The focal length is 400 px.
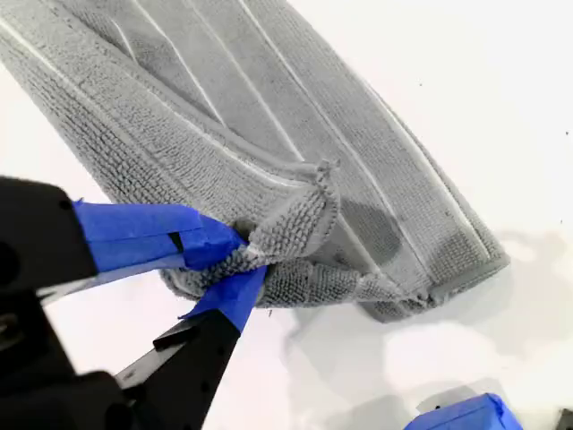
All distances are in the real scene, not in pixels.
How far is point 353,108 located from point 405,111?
0.081ft

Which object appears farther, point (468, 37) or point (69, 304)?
point (69, 304)

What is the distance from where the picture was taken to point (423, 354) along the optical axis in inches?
7.98

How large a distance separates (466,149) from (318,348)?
0.429 ft

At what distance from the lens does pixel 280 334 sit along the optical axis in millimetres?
238

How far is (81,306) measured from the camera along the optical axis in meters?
0.318

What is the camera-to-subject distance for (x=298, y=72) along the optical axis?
8.07 inches

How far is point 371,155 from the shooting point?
19.5 centimetres

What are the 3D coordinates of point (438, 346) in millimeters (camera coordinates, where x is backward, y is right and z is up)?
(-199, 73, -65)

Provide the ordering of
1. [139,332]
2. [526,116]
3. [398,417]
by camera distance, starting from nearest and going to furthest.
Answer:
[526,116]
[398,417]
[139,332]

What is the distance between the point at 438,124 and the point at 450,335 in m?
0.101

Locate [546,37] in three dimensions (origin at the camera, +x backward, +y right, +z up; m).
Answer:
(-0.160, 0.102, 0.070)

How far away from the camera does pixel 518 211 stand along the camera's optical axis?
176 millimetres

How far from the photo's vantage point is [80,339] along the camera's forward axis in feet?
1.066

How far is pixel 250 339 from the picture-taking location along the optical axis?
248 millimetres

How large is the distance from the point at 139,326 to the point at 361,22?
0.793ft

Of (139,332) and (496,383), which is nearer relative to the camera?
(496,383)

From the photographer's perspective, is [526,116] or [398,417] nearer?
[526,116]

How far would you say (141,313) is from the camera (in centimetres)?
28.7

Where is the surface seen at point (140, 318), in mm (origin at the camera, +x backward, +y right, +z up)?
(-288, -106, -74)

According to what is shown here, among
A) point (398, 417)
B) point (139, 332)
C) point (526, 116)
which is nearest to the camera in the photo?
point (526, 116)

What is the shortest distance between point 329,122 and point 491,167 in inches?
3.00

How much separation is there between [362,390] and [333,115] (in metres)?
0.146
